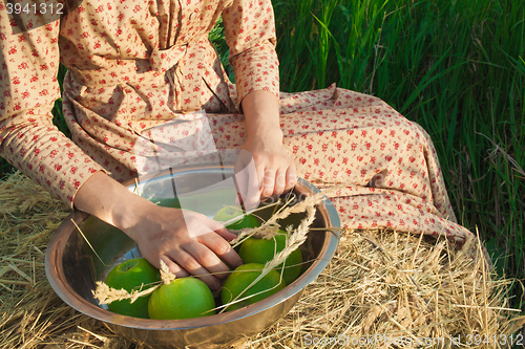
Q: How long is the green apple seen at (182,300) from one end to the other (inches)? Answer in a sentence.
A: Judging from the image, the green apple seen at (182,300) is about 3.0 inches long.
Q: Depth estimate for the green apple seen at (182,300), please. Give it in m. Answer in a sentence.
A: Relative to the camera, the green apple seen at (182,300) sits at a depth of 0.772 metres.
